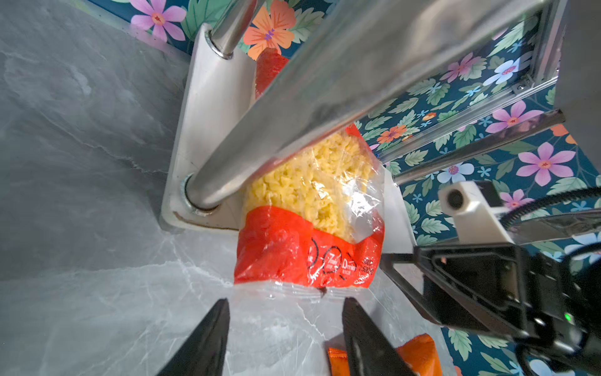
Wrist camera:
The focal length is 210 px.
Q: Is the orange bag near (418,353) positioned to the left or right of the gripper in this frame?
A: right
Q: gripper-frame offset to the long red spaghetti pack? No need to be exact. Write numbers in words.
A: right: one centimetre; up: zero centimetres; forward: five centimetres
Q: Estimate how far from the lens the orange bag near (418,353) is. No need to be exact. Write numbers in words.
A: thirty centimetres
